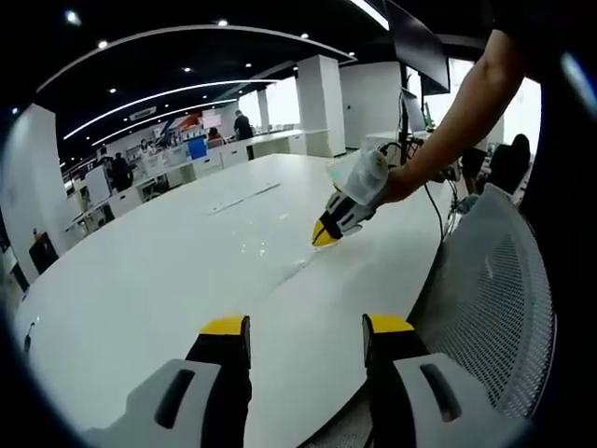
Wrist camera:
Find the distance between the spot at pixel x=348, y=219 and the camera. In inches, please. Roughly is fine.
~12 inches

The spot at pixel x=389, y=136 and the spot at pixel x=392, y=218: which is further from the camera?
the spot at pixel x=389, y=136

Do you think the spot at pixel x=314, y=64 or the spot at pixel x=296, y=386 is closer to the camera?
the spot at pixel x=296, y=386

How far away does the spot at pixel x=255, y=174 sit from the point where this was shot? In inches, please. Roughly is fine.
~38 inches

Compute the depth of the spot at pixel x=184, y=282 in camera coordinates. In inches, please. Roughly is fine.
~13 inches

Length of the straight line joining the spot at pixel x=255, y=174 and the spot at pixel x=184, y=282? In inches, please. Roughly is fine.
~29 inches

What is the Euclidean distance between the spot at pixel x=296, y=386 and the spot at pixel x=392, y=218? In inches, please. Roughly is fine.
~16 inches

